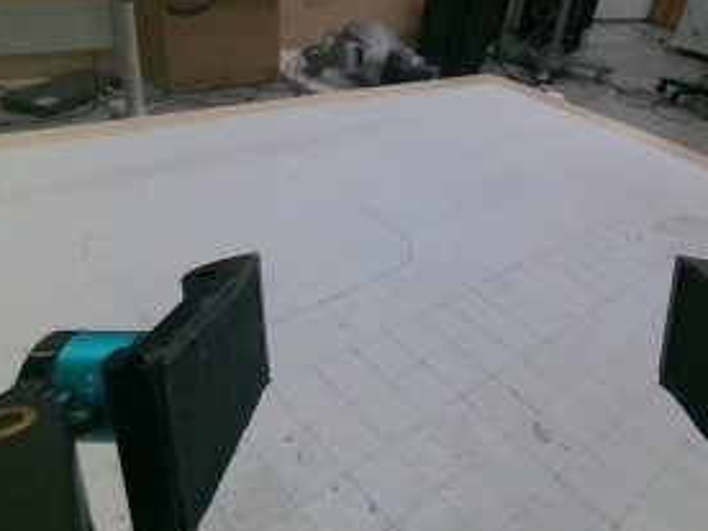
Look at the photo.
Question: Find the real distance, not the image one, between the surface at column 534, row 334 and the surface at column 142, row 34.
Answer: 242.9 cm

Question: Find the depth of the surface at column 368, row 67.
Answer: 246.7 cm

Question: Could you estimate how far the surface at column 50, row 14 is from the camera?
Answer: 167.8 cm

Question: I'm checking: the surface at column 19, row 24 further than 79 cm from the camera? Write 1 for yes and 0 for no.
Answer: 1

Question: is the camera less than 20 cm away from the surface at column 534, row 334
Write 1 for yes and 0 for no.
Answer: 0

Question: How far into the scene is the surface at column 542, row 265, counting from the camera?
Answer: 31.1 cm

